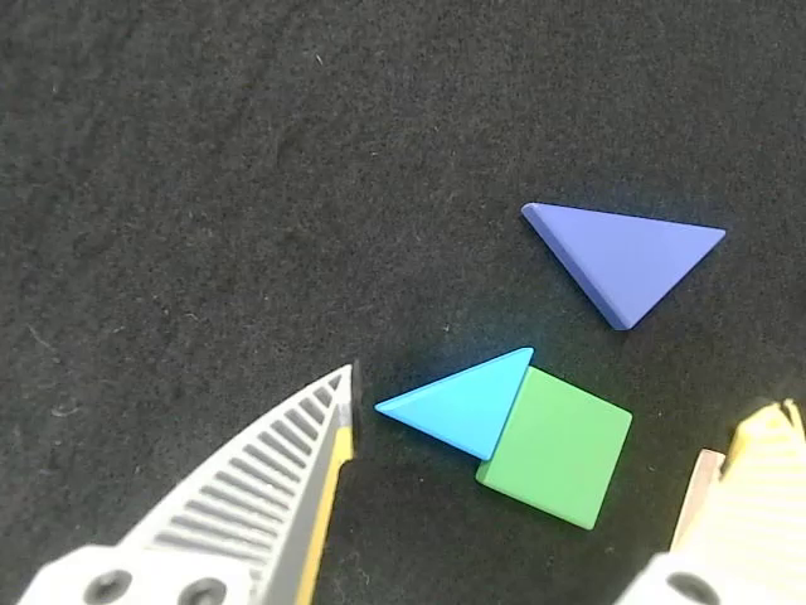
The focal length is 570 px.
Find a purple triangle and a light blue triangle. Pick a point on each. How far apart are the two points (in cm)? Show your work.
Purple triangle: pixel (626, 259), depth ≈ 16.8 cm
Light blue triangle: pixel (460, 403), depth ≈ 15.3 cm
Offset across the image ≈ 6.4 cm
Depth offset = 16.8 - 15.3 = 1.5 cm
Total distance = √(offset across the image² + depth offset²) = √(6.4² + 1.5²) = 6.6 cm
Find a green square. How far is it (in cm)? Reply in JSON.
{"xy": [554, 444], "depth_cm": 15.7}
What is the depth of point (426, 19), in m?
0.170
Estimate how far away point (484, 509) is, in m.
0.161
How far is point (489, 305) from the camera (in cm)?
16.6
